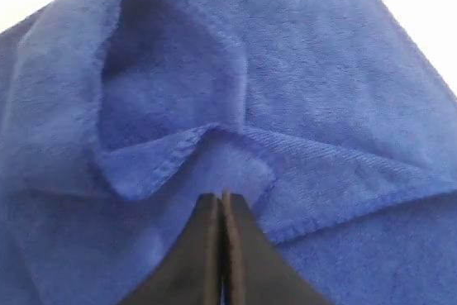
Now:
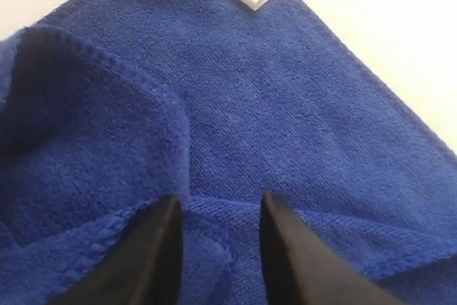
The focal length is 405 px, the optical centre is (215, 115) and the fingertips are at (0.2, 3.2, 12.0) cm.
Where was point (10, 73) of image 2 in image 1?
[119, 5]
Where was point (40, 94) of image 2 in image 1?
[127, 26]
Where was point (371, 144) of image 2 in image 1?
[397, 95]
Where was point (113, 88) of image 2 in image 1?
[185, 28]
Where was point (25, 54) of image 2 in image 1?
out of view
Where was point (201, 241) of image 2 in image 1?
[252, 160]
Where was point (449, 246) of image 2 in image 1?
[450, 184]
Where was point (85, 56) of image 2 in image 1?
out of view
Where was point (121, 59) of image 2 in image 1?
[194, 2]
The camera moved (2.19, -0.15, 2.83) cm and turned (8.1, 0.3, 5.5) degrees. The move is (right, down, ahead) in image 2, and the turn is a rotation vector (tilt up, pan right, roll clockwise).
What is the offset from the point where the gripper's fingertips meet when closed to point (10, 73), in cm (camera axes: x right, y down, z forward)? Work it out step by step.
In image 1: (119, 5)
Lens distortion: small
With the camera's turn undone = (119, 5) rotated by (-8.1, -0.3, -5.5) degrees = (112, 74)
Shift in x = 112 - 10 = 102 px
Pixels from centre = 112 - 215 = -103 px
Depth = (focal length · move right - pixels from centre · move ahead) / shift = (405 · 2.19 - (-103) · 2.83) / 102 = (886.95 - (-291.49)) / 102 = 1178.44 / 102 = 11.6 cm
Right of the camera = (x - centre x) · depth / focal length = (10 - 215) · 11.6 / 405 = -5.9 cm
Down from the camera = (y - centre y) · depth / focal length = (73 - 115) · 11.6 / 405 = -1.2 cm
From the fingertips = (right, down, depth) - fingertips = (-5.9, -1.2, 11.6) - (0.2, 3.2, 12.0) = (-6.1, -4.4, -0.4) cm
Between the fingers? no
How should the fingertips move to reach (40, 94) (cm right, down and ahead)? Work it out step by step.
In image 1: (127, 26)
Lens distortion: small
With the camera's turn undone = (127, 26) rotated by (-8.1, -0.3, -5.5) degrees = (121, 93)
Shift in x = 121 - 40 = 81 px
Pixels from centre = 121 - 215 = -94 px
Depth = (focal length · move right - pixels from centre · move ahead) / shift = (405 · 2.19 - (-94) · 2.83) / 81 = (886.95 - (-266.02)) / 81 = 1152.97 / 81 = 14.2 cm
Right of the camera = (x - centre x) · depth / focal length = (40 - 215) · 14.2 / 405 = -6.1 cm
Down from the camera = (y - centre y) · depth / focal length = (94 - 115) · 14.2 / 405 = -0.7 cm
From the fingertips = (right, down, depth) - fingertips = (-6.1, -0.7, 14.2) - (0.2, 3.2, 12.0) = (-6.3, -3.9, 2.2) cm
Between the fingers? no
